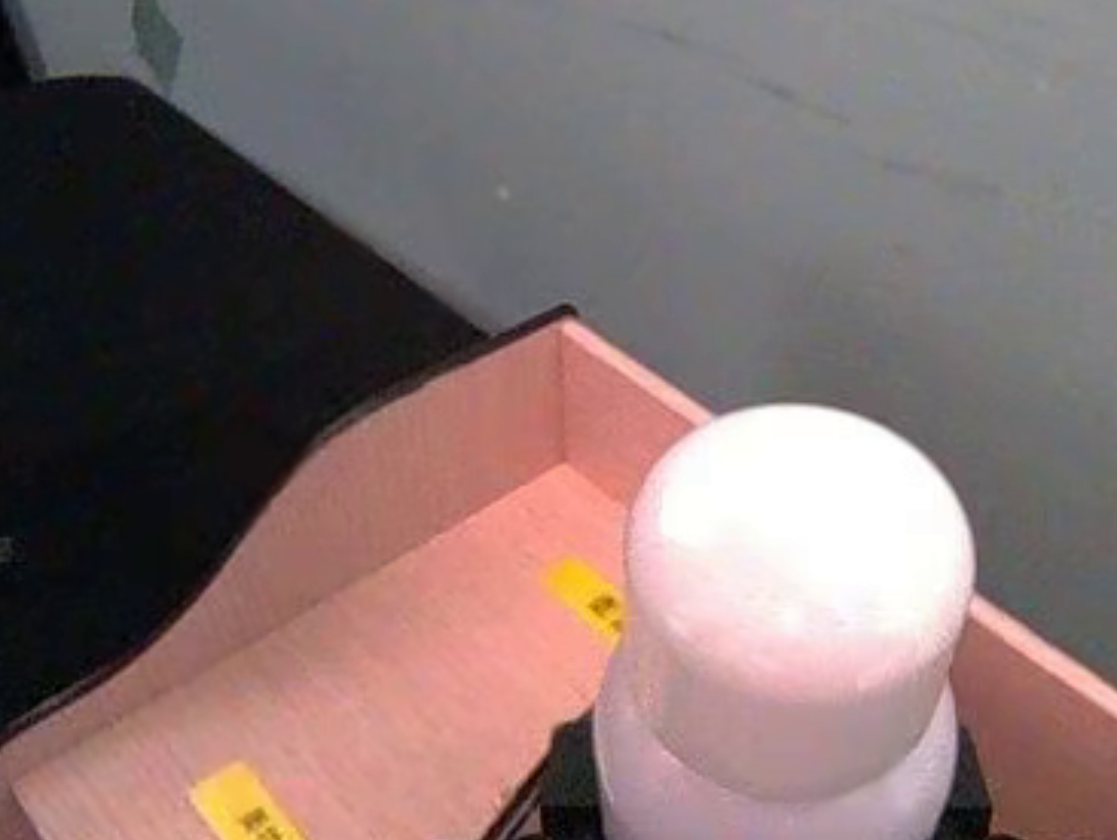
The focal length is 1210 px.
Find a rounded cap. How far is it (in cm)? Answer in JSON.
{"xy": [804, 548], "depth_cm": 10.9}
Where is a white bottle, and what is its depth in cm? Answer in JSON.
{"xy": [776, 710], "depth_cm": 10.7}
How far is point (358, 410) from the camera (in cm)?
31.1
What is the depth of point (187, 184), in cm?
66.0
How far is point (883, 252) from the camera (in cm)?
37.6
